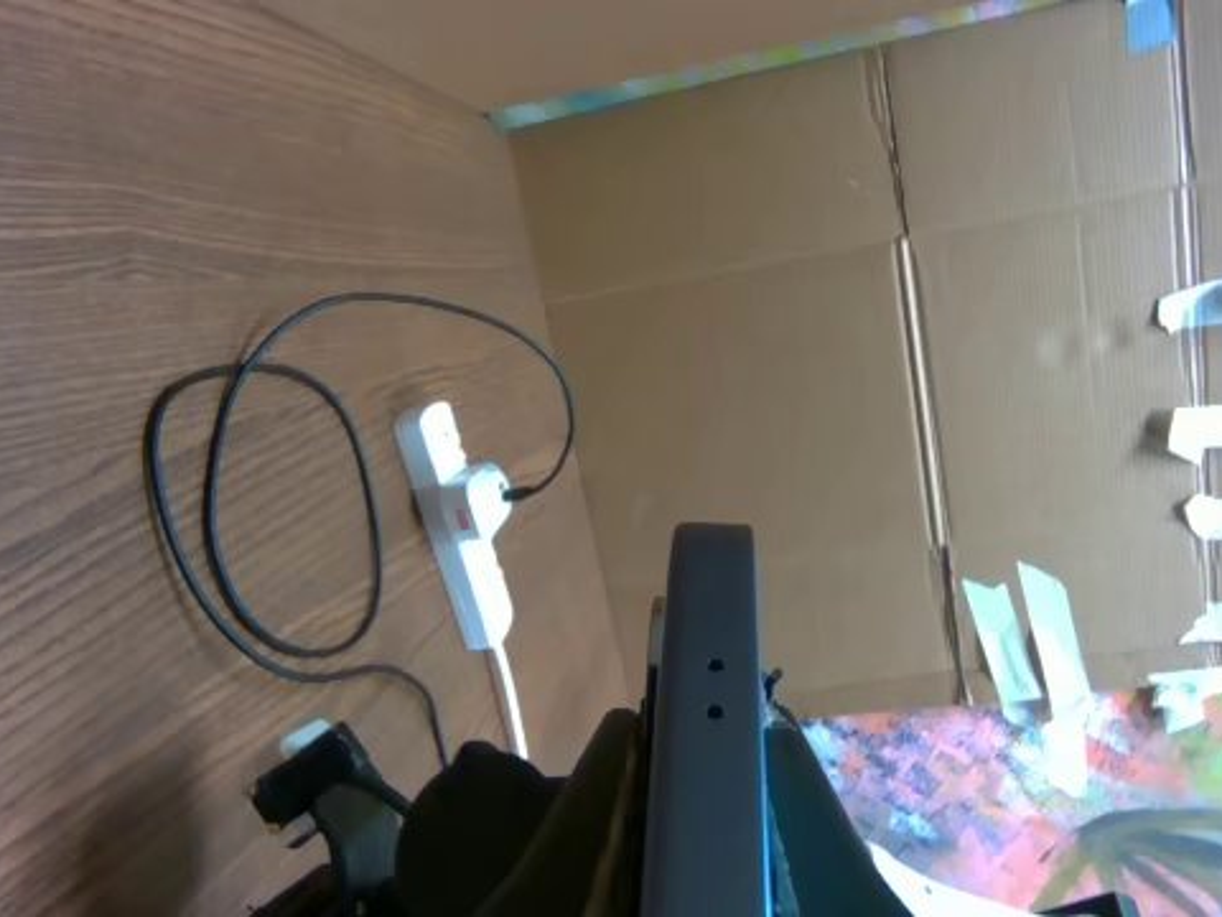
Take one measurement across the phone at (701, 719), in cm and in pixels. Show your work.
True size ≈ 1.2 cm
Endpoints: (650, 719), (770, 719)
Size in the image = 770 - 650 = 120 px
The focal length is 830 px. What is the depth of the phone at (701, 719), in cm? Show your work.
Distance from the camera = focal length * true size / size in the image = 830 * 1.2 / 120 = 8.3 cm
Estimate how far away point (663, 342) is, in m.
1.025
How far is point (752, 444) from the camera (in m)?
1.036
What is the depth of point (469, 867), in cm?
26.3
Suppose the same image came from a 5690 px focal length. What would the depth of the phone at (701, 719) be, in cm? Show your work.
Distance from the camera = focal length * true size / size in the image = 5690 * 1.2 / 120 = 56.9 cm
